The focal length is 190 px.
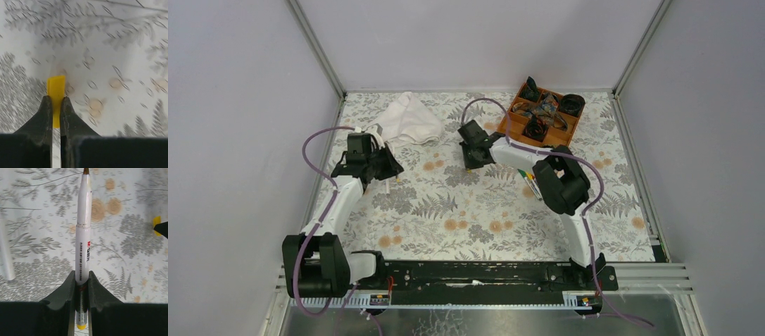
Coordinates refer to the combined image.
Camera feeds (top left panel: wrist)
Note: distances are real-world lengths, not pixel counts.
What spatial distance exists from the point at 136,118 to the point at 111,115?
2.0 cm

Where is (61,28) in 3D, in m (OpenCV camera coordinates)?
(-0.017, -0.041, 0.140)

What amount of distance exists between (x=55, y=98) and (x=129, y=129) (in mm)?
70

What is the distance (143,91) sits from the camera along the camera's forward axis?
15.5 centimetres

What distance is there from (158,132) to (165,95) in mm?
34

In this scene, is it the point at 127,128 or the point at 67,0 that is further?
the point at 127,128

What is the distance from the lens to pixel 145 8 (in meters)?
0.133

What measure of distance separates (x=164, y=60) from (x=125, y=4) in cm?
4.9

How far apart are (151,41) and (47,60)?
78mm

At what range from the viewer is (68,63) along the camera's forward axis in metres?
0.149

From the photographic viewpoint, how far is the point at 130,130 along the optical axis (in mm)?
167

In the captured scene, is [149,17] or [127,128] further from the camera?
[127,128]

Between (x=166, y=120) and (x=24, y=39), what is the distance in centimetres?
12.9

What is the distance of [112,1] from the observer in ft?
0.433

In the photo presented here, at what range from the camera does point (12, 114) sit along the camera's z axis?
0.168 meters

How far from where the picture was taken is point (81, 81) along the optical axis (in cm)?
15.4

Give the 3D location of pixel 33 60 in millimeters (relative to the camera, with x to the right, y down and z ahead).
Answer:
(-41, -19, 149)

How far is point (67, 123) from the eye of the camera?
9.2 cm

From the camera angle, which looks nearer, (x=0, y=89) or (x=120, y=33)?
(x=120, y=33)

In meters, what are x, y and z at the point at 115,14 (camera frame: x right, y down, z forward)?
(0.021, -0.048, 0.135)

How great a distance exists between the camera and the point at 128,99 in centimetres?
15.7
